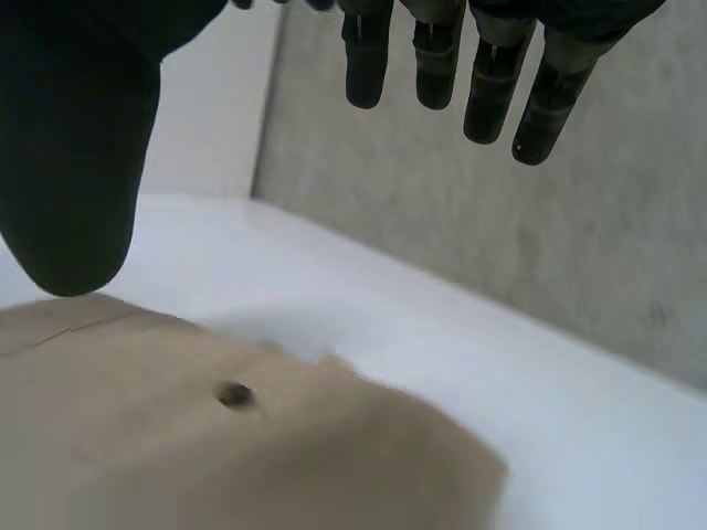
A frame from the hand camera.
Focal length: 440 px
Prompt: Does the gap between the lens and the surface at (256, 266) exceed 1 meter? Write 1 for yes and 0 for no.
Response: 0

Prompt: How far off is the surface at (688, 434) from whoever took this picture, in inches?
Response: 17.8 inches from the camera.

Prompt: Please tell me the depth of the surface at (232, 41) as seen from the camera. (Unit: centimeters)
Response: The depth is 82.5 centimeters.

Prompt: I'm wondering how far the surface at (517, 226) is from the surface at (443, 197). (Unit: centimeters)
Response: About 12.8 centimeters apart.

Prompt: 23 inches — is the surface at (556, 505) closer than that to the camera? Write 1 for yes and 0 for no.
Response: 1

